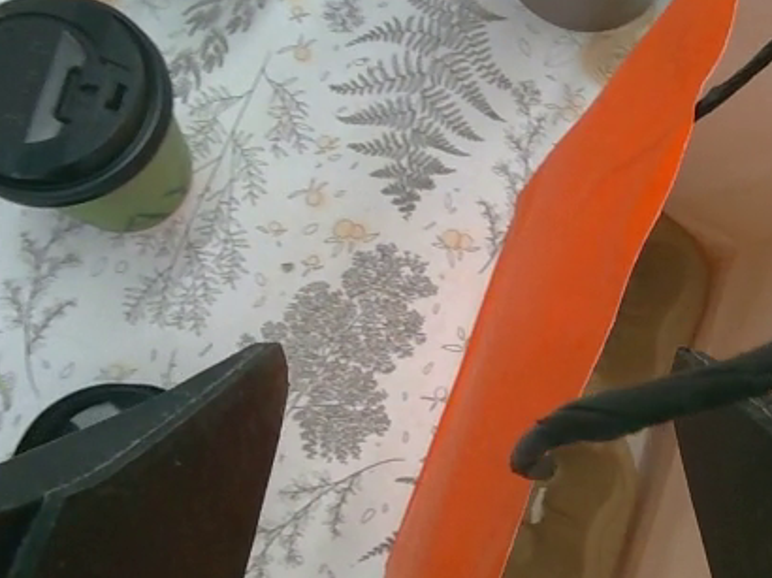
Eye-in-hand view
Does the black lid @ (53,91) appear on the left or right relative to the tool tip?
left
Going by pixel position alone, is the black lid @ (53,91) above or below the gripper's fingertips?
above
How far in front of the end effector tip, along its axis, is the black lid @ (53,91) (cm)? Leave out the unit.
15.8
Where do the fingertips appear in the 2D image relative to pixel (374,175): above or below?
below
